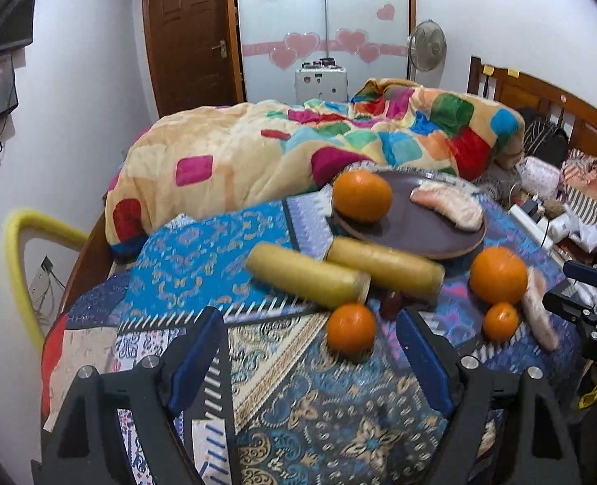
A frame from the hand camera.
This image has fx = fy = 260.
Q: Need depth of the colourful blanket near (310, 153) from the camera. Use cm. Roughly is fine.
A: 49 centimetres
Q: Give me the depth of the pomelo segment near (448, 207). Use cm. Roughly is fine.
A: 27 centimetres
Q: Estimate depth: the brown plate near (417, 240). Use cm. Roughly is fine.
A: 26 centimetres
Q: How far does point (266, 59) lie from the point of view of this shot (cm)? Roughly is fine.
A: 159 centimetres
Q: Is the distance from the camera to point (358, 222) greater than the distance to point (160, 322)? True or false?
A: true
